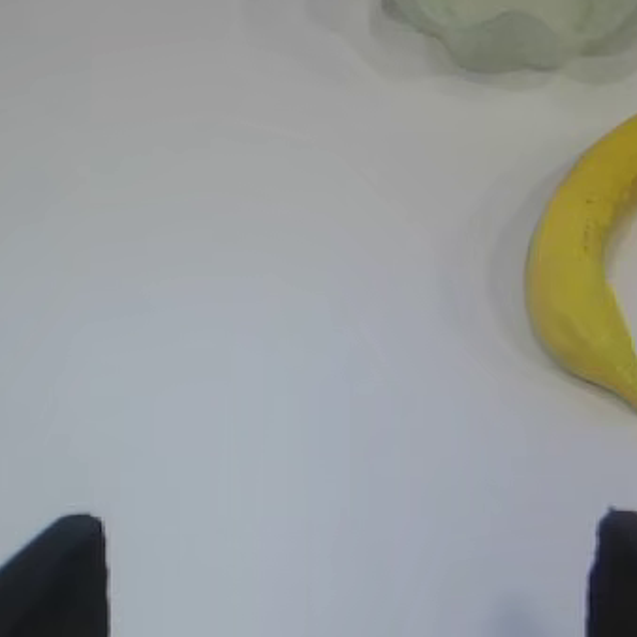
the banana horizontal side vs hand: right
remaining gripper advance to the banana: 27 cm
